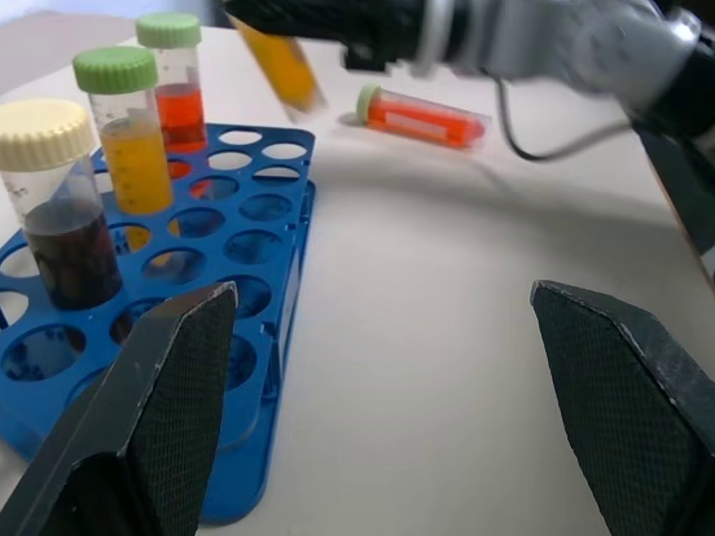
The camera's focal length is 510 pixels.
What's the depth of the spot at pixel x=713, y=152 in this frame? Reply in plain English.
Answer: It's 0.311 m away.
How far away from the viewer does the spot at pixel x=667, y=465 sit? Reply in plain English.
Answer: It's 0.064 m away.
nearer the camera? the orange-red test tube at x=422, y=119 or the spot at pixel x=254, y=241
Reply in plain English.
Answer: The spot at pixel x=254, y=241 is closest.
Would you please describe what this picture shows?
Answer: A blue rack holding capped tubes of coloured liquid stands on a pale table, with another tube lying on the table behind it, a blurry robot arm above and dark gripper fingers in the foreground.
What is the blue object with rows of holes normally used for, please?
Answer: Holding tubes upright
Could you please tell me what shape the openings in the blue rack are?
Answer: The openings in the blue rack are round.
